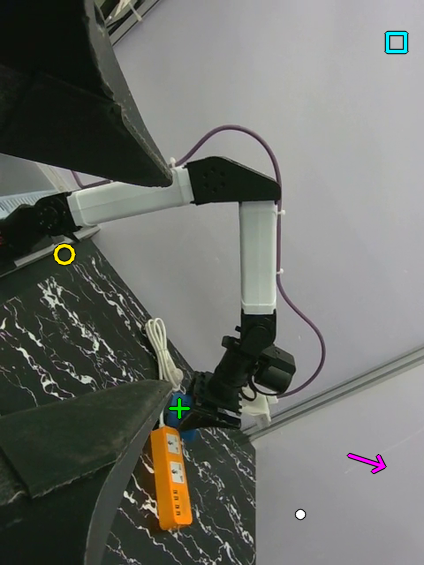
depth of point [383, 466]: 0.704 meters.
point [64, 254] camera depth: 0.712 meters.
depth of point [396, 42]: 0.686 meters.
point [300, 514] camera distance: 0.734 meters.
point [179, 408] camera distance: 0.649 meters.
